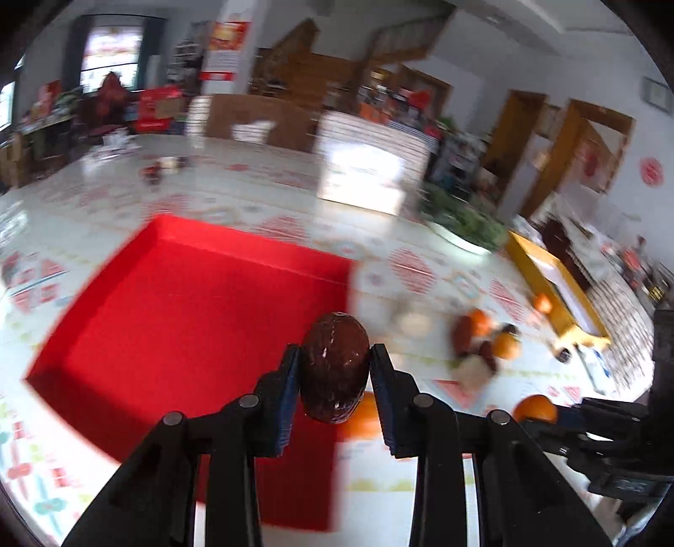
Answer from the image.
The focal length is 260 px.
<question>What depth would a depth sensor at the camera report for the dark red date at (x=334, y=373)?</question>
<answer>around 0.100 m</answer>
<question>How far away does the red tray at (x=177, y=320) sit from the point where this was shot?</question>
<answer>around 0.194 m</answer>
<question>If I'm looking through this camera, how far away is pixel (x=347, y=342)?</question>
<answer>around 0.106 m</answer>
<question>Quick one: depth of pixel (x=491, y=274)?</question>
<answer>around 0.404 m</answer>
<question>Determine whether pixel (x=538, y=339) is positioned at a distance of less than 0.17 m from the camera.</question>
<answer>nope</answer>
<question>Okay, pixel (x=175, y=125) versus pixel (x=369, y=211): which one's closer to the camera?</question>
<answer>pixel (x=369, y=211)</answer>
